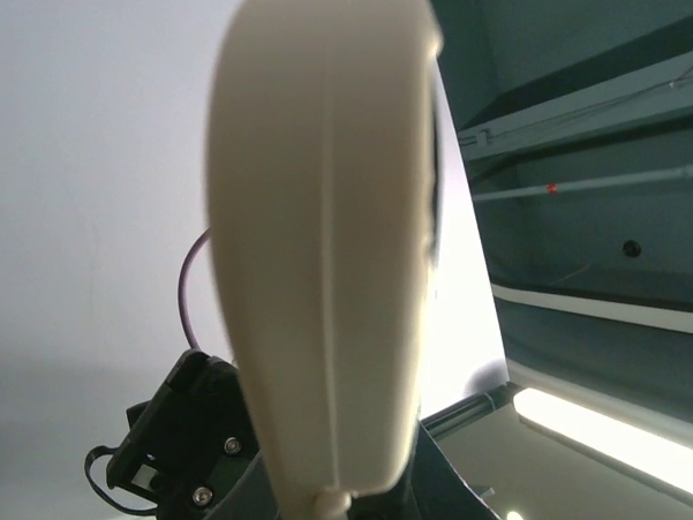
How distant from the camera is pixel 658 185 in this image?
230.4 centimetres

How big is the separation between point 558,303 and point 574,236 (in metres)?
0.567

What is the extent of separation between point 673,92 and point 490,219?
134.2cm

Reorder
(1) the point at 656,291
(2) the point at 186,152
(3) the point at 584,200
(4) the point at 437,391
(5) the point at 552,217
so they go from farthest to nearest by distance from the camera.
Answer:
(5) the point at 552,217 > (3) the point at 584,200 > (1) the point at 656,291 > (4) the point at 437,391 > (2) the point at 186,152

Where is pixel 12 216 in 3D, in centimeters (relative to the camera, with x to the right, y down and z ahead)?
(-47.1, -6.2, 62.7)

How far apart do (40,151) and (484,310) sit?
82.4 centimetres

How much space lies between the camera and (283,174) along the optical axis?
0.201ft

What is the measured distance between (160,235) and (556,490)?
0.727 m

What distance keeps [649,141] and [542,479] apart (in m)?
2.193

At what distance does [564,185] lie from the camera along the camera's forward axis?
2636 millimetres

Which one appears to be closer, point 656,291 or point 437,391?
point 437,391

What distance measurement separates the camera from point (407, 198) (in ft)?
0.210

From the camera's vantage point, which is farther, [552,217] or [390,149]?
[552,217]

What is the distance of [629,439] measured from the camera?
2.249 feet

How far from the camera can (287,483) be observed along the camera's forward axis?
0.200 feet

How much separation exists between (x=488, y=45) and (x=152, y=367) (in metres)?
3.173

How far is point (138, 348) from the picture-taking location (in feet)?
2.290

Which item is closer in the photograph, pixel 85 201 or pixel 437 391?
pixel 85 201

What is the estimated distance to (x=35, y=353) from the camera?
2.101ft

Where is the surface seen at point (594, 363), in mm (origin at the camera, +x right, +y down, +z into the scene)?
(1580, 662, 2864)

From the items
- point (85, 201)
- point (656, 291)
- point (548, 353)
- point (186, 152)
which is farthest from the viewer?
point (548, 353)

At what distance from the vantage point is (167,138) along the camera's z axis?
2.323 feet

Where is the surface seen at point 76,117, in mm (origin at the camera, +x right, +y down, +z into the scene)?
(-398, -211, 657)
